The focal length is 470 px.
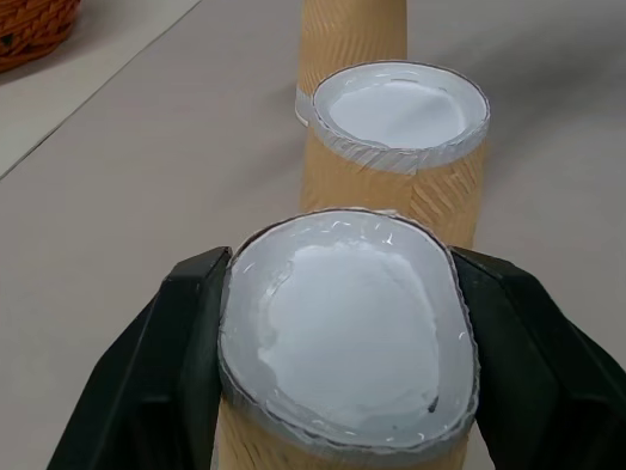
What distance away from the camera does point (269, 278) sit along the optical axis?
3.55 inches

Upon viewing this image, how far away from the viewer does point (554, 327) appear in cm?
6.9

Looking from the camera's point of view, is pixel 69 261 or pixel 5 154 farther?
pixel 5 154

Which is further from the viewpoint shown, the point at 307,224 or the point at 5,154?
the point at 5,154

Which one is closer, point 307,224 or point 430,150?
point 307,224

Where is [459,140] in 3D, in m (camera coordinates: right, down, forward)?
(0.038, -0.025, 0.124)

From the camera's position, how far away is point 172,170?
9.53 inches

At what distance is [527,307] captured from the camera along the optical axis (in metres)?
0.072

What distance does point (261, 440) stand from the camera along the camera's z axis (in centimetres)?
7.2

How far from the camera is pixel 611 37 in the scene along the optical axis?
1.132 feet

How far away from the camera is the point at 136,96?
0.297 meters

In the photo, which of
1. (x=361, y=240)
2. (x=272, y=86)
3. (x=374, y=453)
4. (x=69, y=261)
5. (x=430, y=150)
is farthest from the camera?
(x=272, y=86)

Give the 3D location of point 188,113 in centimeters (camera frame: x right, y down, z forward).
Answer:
(-7.6, -7.4, 28.2)

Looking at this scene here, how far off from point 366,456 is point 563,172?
0.699ft

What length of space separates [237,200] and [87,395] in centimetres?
16.6

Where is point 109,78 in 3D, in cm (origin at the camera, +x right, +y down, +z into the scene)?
(-14.0, -10.8, 31.6)

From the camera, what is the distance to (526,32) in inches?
13.96

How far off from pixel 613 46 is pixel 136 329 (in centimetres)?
38.5

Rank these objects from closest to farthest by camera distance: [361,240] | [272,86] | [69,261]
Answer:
[361,240] → [69,261] → [272,86]

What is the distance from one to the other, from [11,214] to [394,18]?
21.1 centimetres

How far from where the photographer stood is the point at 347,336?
8.0cm

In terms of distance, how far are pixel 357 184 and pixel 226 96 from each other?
19.4 centimetres

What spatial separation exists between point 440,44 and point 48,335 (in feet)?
1.017
